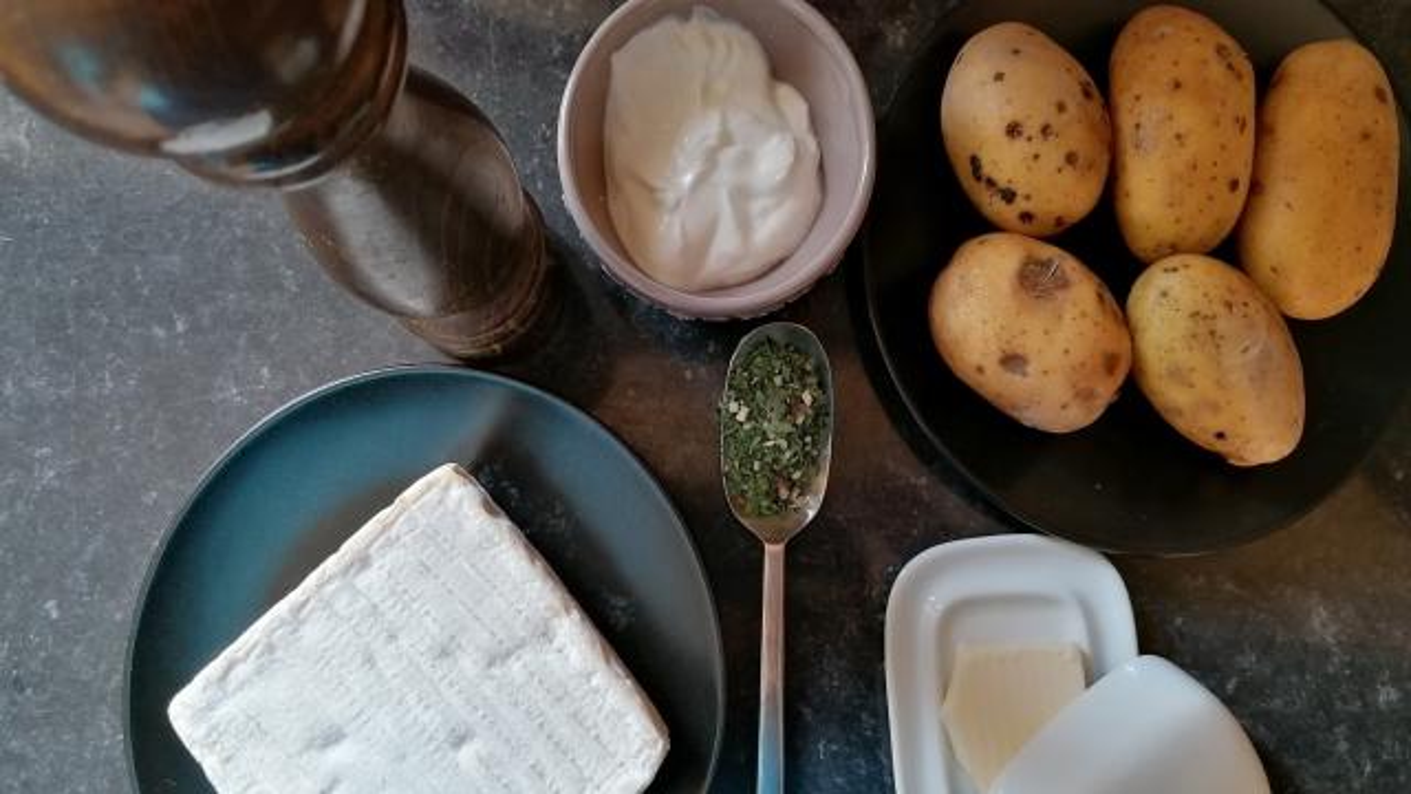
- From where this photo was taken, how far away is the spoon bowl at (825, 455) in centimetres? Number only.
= 52.3
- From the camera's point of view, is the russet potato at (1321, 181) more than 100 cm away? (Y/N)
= N
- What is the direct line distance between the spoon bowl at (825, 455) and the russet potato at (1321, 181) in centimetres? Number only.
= 16.8
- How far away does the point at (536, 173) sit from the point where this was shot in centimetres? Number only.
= 54.4
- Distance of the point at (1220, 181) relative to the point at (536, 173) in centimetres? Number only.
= 21.3
